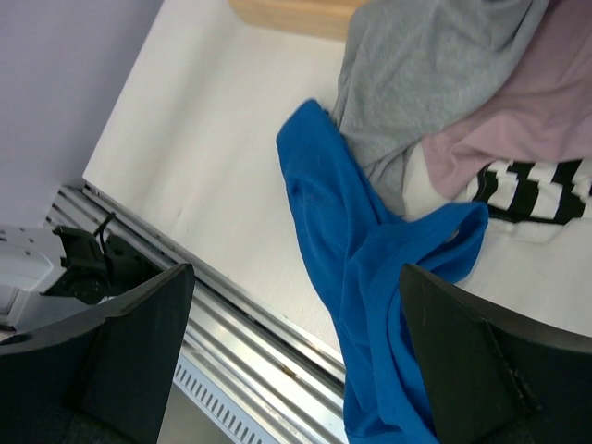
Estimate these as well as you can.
<question>How far apart sideways are the gripper tips and the blue garment near (342, 213), and in what direction, in millimeters? Roughly is fine.</question>
<answer>Relative to the jaws, the side-to-side position of the blue garment near (342, 213) is 47 mm right.</answer>
